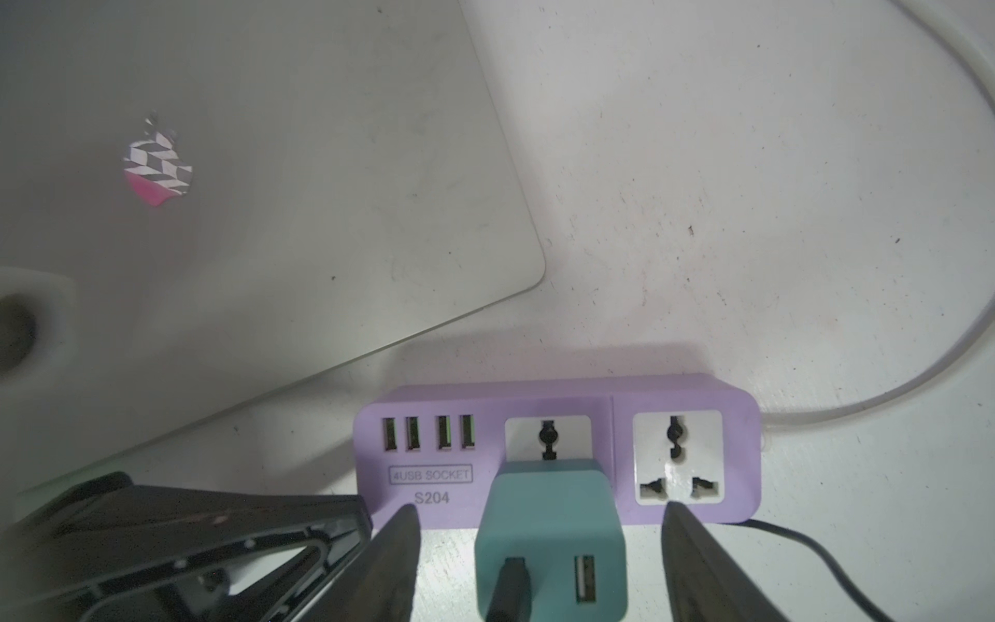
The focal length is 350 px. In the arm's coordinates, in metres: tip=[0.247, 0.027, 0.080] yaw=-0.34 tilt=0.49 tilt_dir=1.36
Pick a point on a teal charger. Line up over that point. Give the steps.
Teal charger: pixel (549, 525)
Going straight down, the gripper lands at: (512, 517)
Offset right in the image ≈ 0.010 m
Offset up in the image ≈ -0.001 m
Image right, in the arm's axes = (cos(yaw), sin(yaw)) = (cos(-0.34), sin(-0.34)) = (0.943, -0.333)
Image up, in the arm's axes = (-sin(yaw), cos(yaw)) = (0.333, 0.943)
Move = offset right · image right + offset up · image up = 0.010 · (0.943, -0.333) + (-0.001) · (0.333, 0.943) = (0.009, -0.004) m
New position = tip + move = (0.247, 0.027) + (0.009, -0.004) = (0.256, 0.023) m
Distance to move = √(0.009² + (-0.004)²) = 0.010 m
Lined up before the move (within 0.02 m)? 0.010 < 0.02, so yes
